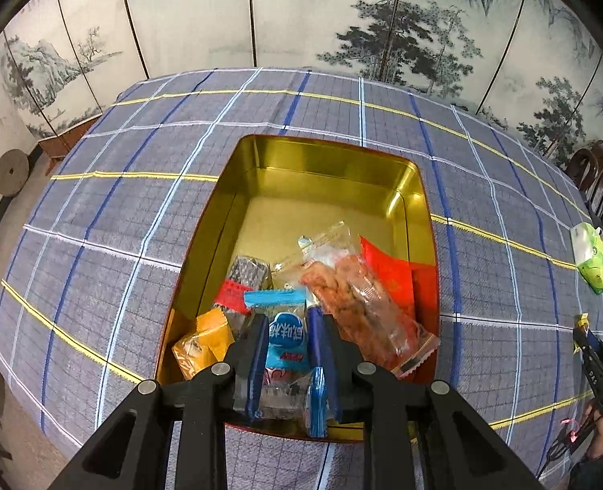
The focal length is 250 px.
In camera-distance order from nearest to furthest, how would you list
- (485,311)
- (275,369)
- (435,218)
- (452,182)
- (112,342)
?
(275,369) → (112,342) → (485,311) → (435,218) → (452,182)

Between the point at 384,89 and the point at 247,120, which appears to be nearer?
the point at 247,120

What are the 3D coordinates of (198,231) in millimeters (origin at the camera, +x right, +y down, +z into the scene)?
(-73, -10, 167)

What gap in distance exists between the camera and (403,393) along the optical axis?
0.205ft

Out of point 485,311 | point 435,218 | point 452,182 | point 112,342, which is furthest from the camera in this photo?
point 452,182

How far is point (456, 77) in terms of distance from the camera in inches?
25.94

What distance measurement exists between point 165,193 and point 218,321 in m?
0.189

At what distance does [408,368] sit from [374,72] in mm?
959

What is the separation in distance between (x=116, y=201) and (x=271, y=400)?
28.1cm

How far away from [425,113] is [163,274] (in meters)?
0.462

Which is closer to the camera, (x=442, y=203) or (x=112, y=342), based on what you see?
(x=112, y=342)

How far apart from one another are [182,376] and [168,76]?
0.615m

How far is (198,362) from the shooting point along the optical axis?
11.8 centimetres

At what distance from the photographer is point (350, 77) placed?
1.330 feet

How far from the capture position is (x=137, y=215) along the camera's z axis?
229mm

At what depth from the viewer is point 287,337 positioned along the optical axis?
136mm

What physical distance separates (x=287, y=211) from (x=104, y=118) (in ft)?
1.583

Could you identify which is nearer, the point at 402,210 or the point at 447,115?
the point at 402,210

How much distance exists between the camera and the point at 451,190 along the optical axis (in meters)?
0.266

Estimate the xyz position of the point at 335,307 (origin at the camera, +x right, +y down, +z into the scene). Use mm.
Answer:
(19, 35, 134)

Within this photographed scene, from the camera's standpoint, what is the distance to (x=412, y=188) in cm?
21.8

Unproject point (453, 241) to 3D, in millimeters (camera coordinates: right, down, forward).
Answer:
(163, -5, 229)

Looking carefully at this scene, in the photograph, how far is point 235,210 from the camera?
0.749 feet
